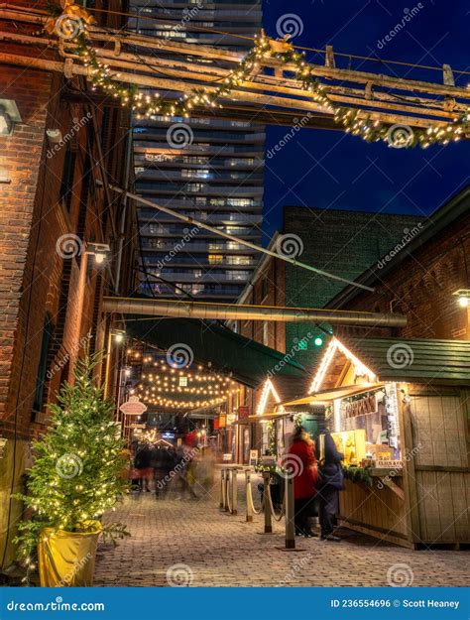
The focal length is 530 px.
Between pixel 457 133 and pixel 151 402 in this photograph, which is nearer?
pixel 457 133

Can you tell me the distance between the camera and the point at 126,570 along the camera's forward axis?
7359 mm

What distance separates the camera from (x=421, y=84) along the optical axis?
9469 mm

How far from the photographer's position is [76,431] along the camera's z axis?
21.9ft

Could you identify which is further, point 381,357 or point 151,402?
point 151,402

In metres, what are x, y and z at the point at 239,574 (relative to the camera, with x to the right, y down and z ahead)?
(0.06, 3.55, 7.17)

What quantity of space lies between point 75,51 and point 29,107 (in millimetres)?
1178

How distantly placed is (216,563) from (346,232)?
78.5ft

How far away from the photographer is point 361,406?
1289cm

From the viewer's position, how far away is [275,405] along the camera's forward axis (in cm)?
1762

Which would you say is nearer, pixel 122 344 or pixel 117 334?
pixel 117 334

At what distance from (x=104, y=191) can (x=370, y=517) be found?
1204 cm

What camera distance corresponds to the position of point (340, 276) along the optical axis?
2892 cm

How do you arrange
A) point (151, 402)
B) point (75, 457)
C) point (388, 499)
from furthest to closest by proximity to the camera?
point (151, 402) → point (388, 499) → point (75, 457)

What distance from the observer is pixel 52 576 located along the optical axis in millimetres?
6008

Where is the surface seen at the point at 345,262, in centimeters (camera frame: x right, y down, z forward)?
(602, -259, 2911)

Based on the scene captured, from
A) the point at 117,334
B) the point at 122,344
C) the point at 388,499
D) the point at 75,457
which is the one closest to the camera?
the point at 75,457

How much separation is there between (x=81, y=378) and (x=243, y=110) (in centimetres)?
542

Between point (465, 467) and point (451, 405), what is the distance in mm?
1193

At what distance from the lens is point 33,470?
6.51m

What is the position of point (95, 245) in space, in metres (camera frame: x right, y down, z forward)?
(-3.02, -1.39, 11.57)

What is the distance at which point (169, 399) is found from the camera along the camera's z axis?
3706cm

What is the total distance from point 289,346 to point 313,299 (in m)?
3.00
